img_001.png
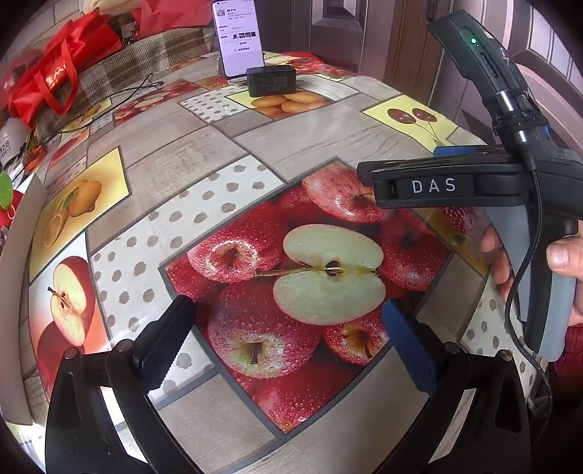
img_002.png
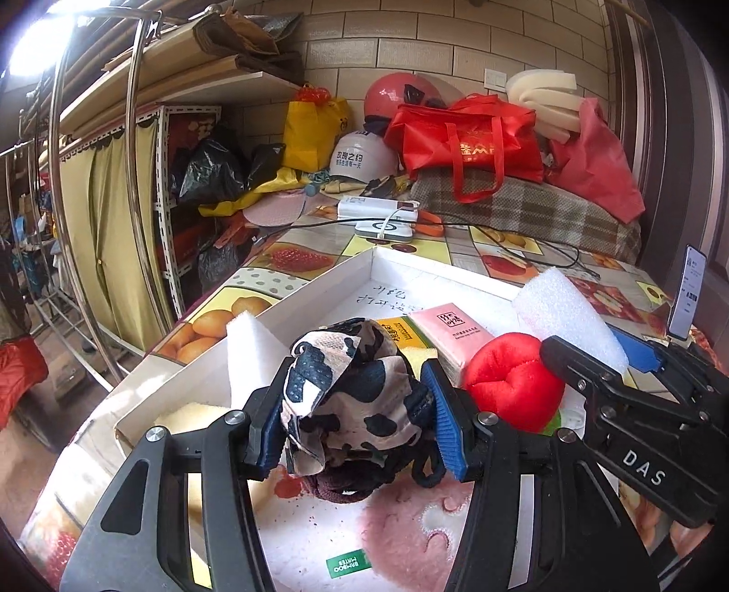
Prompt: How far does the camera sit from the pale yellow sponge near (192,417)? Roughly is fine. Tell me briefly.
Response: Depth: 123 millimeters.

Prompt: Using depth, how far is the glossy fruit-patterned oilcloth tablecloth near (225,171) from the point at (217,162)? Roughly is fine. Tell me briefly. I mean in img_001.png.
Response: ~17 millimeters

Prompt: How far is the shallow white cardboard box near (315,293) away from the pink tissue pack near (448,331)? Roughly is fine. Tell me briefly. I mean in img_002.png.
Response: I'd say 116 millimeters.

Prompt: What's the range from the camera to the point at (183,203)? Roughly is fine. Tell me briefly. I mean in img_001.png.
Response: Around 150 millimeters.

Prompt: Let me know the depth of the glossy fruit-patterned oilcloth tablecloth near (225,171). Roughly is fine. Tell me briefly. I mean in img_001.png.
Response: About 168 millimeters.

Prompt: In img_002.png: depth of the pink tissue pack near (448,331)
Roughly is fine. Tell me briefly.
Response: Somewhere near 204 millimeters.

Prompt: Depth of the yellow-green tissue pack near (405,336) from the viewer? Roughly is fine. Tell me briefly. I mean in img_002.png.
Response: It's roughly 196 millimeters from the lens.

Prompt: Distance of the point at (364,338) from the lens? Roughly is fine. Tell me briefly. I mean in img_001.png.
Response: The camera is 103 millimeters from the point at (364,338).

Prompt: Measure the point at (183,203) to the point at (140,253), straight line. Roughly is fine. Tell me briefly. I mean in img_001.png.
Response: Estimated: 48 millimeters.

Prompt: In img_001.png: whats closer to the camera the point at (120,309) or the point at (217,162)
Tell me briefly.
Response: The point at (120,309), I think.

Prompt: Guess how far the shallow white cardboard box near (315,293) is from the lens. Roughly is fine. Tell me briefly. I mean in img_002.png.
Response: 241 millimeters from the camera.

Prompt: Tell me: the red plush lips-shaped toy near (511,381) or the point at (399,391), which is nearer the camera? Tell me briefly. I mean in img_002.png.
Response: The point at (399,391), by the look of it.

